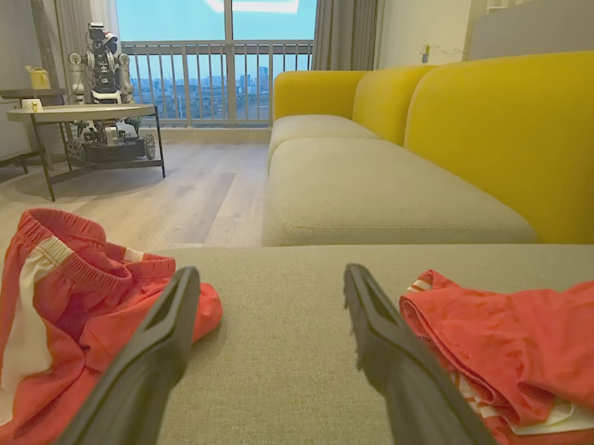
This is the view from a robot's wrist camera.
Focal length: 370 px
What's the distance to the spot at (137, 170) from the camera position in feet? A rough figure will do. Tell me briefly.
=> Roughly 9ft.
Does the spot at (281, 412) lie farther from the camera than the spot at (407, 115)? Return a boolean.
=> false
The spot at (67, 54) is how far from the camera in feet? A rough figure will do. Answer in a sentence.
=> I'd estimate 11ft.
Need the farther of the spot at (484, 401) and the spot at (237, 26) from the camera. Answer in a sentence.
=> That would be the spot at (237, 26).
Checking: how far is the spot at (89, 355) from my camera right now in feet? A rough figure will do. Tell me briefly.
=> Close to 1ft.
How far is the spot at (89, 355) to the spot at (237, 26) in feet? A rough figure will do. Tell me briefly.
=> 14ft
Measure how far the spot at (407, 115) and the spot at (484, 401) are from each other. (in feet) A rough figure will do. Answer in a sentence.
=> It's about 6ft.
